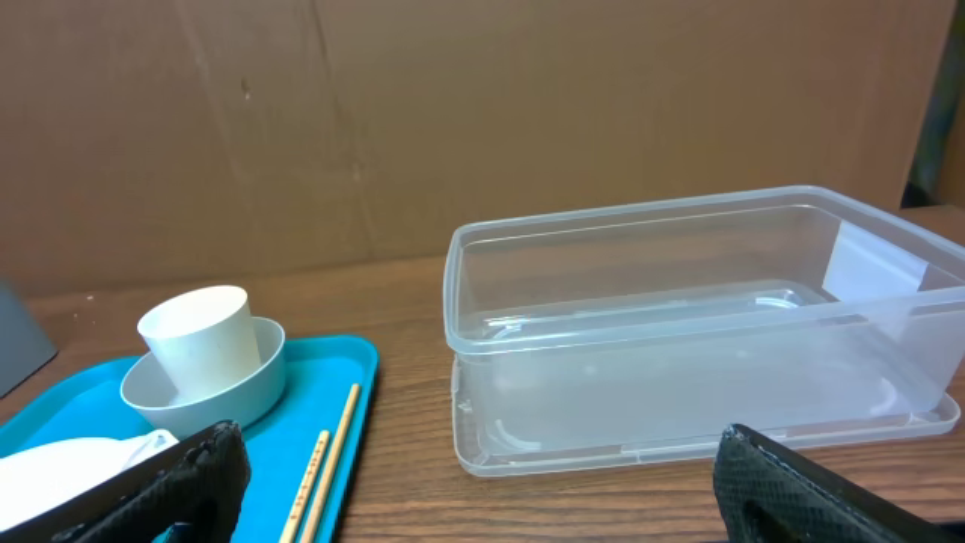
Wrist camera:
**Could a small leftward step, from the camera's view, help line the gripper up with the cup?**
yes

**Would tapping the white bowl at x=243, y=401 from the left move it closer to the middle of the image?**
yes

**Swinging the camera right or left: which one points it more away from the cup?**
right

